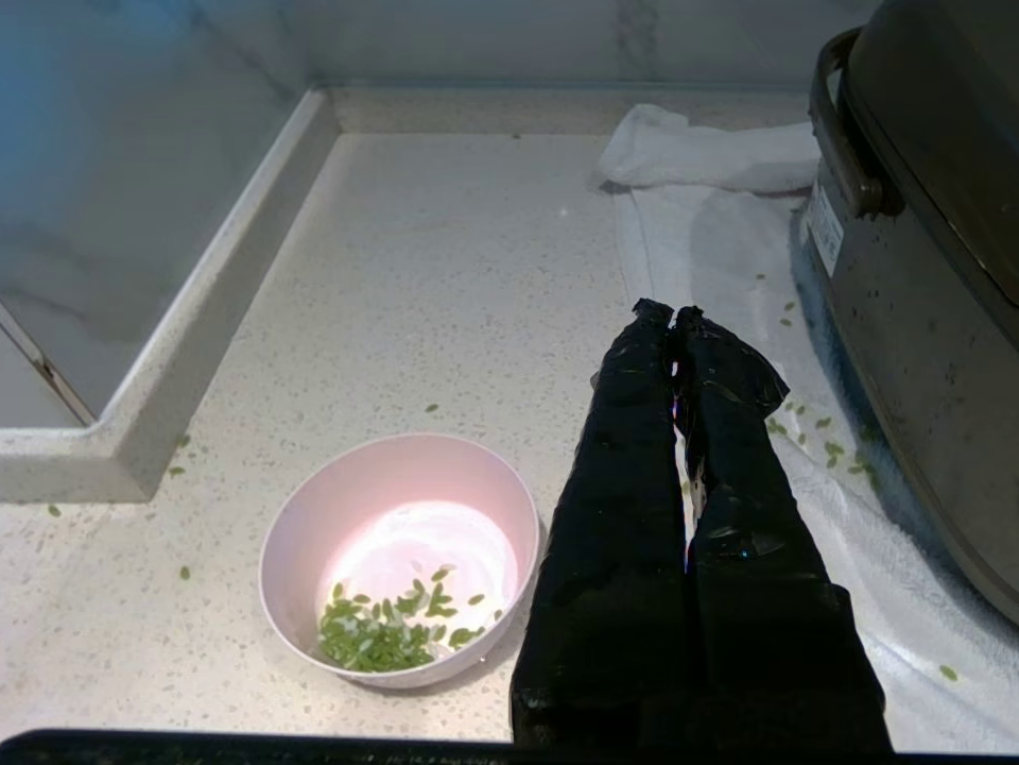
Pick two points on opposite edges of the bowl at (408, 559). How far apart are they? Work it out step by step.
Physical span: about 11.6 cm
Edges: (286, 503), (515, 609)
Span in pixels = sqrt((515 - 286)^2 + (609 - 503)^2) = 252 px
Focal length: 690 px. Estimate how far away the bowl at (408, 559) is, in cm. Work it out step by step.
Distance = focal length * physical span / span in pixels = 690 * 11.6 / 252 = 31.8 cm
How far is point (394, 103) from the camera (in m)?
0.622
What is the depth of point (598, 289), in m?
0.482
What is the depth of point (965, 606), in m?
0.321
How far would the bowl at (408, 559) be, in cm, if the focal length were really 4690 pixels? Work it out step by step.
Distance = focal length * physical span / span in pixels = 4690 * 11.6 / 252 = 215.9 cm
